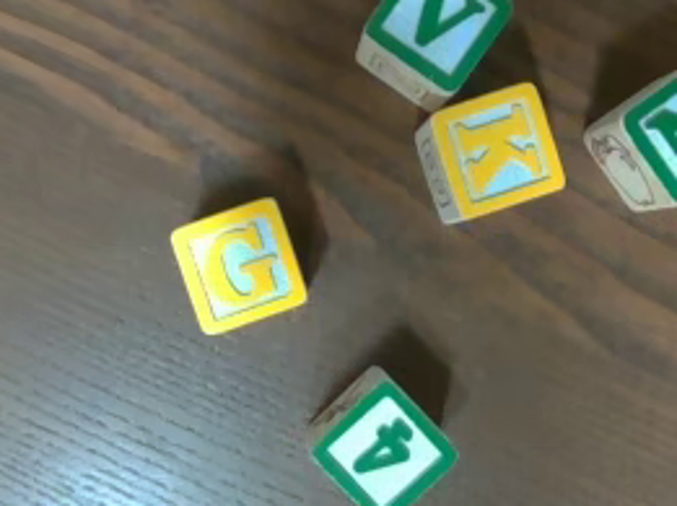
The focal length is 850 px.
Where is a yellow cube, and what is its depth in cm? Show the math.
Position in the image: (239, 265)
Endpoints: (220, 213), (258, 320)
Size in pixels = √((258 - 220)² + (320 - 213)²) = 114 px
Actual size ≈ 3.1 cm
Distance = focal length · actual size / size in pixels = 850 · 3.1 / 114 = 23.1 cm
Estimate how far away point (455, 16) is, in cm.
22.4
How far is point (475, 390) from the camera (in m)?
0.258
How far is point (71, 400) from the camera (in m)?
0.258
